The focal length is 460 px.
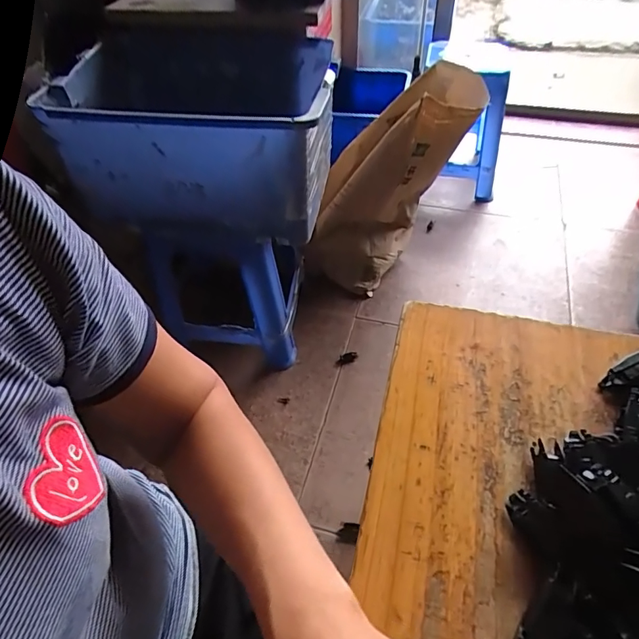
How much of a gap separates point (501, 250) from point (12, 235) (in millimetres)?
1565

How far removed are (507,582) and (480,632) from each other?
30 millimetres

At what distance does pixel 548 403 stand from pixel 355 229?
1.127 metres

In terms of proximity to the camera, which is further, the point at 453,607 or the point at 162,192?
the point at 162,192

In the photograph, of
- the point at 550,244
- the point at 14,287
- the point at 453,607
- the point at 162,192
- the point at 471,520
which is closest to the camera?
the point at 14,287

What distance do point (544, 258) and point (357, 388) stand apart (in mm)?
817

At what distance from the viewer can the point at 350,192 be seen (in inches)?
53.89

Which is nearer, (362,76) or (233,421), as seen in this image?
(233,421)

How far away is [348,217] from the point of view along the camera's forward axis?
1405 mm

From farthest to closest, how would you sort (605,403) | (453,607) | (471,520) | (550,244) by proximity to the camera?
1. (550,244)
2. (605,403)
3. (471,520)
4. (453,607)

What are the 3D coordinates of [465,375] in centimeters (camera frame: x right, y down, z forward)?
(11.0, 4.2, 34.8)

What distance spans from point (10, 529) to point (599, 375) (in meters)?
0.367

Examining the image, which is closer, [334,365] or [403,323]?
[403,323]

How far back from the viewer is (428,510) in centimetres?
28.5

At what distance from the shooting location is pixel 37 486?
200mm

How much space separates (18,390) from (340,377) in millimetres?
1098

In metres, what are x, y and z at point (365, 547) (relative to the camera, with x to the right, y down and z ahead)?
(0.028, 0.136, 0.275)

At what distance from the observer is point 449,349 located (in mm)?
363

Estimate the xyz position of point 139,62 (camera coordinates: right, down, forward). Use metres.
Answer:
(-0.357, -0.510, 0.915)

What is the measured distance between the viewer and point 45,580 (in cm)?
19.9

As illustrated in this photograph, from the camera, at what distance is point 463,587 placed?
25.7 centimetres

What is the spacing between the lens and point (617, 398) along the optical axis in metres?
0.326

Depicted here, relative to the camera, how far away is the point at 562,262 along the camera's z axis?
4.988 feet
